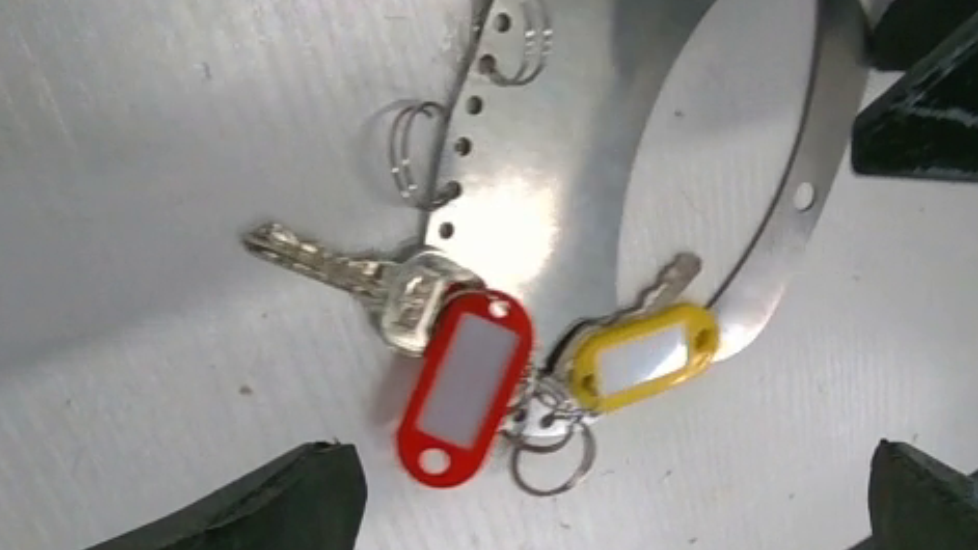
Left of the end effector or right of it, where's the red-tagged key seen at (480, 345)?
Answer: Left!
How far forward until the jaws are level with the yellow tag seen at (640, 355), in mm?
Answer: 75 mm in the pointing direction.
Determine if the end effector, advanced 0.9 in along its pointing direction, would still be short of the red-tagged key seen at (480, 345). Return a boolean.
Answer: true
